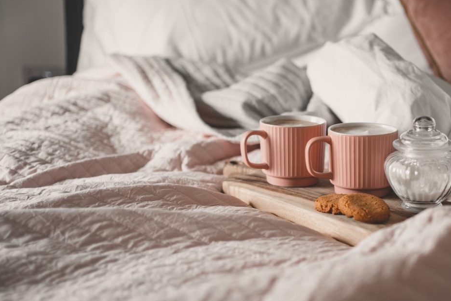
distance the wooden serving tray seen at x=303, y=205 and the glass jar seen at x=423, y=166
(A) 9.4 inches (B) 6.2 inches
B
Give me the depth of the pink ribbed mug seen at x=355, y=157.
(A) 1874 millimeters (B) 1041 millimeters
B
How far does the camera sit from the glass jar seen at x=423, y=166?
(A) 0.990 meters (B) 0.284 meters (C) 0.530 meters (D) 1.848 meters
A
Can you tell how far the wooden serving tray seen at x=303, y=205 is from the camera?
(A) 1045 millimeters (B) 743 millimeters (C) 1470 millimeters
A
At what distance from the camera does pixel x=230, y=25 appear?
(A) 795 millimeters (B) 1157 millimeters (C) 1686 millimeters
C
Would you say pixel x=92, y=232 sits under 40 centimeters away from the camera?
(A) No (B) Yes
A
